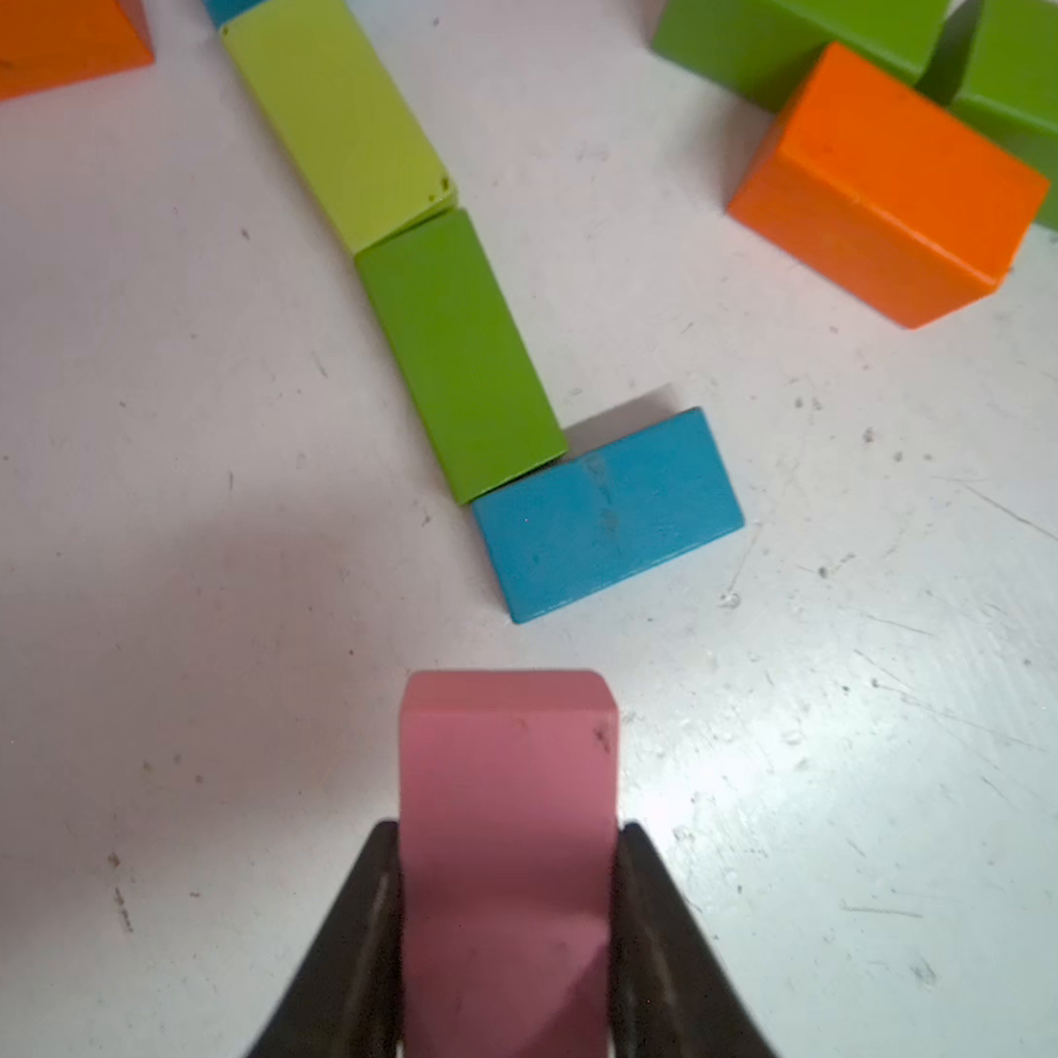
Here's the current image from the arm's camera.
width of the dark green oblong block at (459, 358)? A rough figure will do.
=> 3 centimeters
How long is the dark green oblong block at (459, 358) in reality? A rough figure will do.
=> 6 centimeters
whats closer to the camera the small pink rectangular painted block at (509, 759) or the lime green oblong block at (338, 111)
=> the small pink rectangular painted block
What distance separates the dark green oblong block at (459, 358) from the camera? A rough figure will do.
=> 15 centimeters
